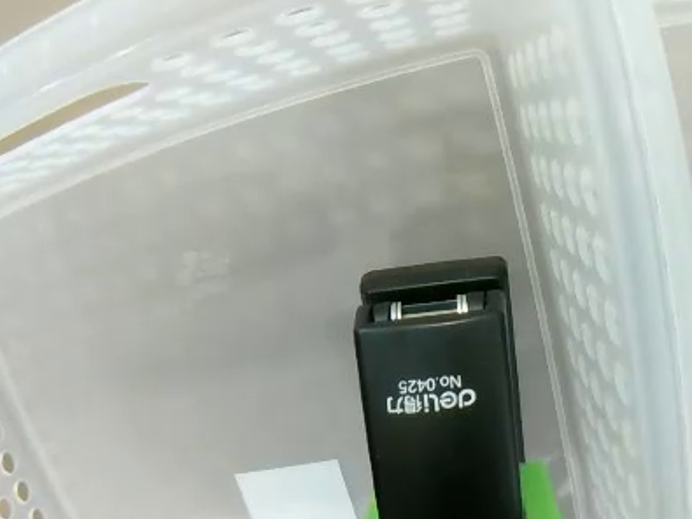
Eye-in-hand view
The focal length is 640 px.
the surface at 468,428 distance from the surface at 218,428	4 inches.
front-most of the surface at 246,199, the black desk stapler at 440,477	The black desk stapler at 440,477.
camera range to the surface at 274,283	7 inches.
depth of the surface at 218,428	8 inches.
